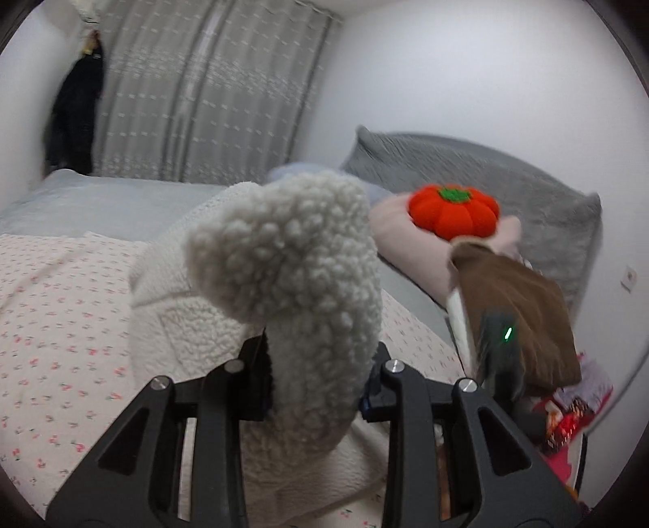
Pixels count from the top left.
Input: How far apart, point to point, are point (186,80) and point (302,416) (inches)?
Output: Measured point to point, point (186,80) and point (302,416) are 102.4 inches apart.
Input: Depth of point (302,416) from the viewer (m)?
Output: Point (302,416) has a depth from the camera of 0.077 meters.
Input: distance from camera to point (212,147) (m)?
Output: The camera is separated from point (212,147) by 2.120 meters.
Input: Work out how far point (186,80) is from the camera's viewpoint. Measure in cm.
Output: Point (186,80) has a depth from the camera of 162.1 centimeters.
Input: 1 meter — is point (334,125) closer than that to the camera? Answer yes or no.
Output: No.
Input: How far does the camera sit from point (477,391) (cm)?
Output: Measured from the camera, point (477,391) is 6.2 centimeters away.
